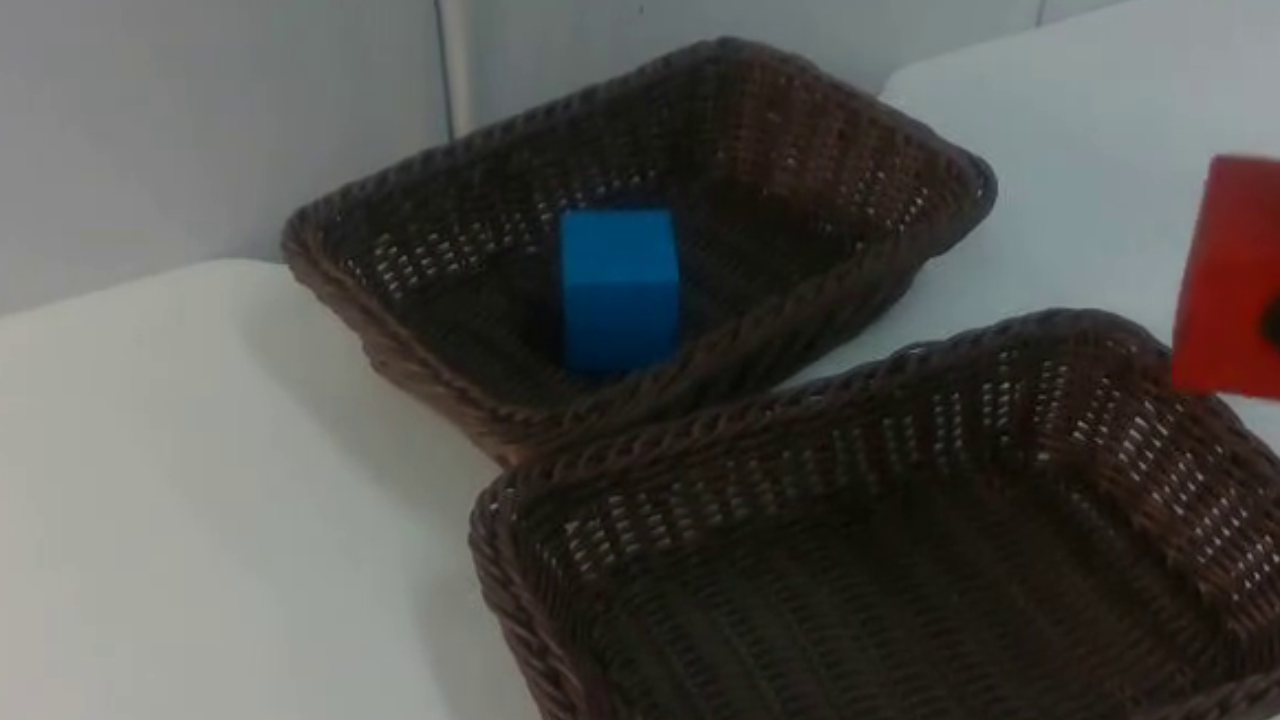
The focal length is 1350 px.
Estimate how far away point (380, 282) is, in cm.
61.7
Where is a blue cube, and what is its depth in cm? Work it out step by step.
Location: (615, 252)
Opposite edges: (562, 291), (677, 291)
Apparent size = 677 - 562 = 115 px
Actual size ~ 4.8 cm
Distance from the camera = focal length * actual size / apparent size = 1350 * 4.8 / 115 = 56.3 cm
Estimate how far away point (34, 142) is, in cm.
60.0
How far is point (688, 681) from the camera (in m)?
0.495
